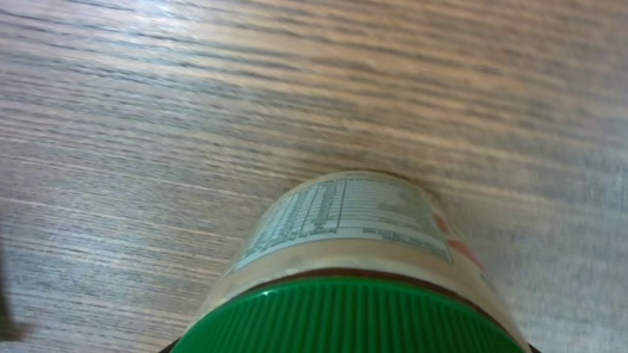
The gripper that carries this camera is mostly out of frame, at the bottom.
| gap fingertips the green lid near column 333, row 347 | 46 millimeters. |
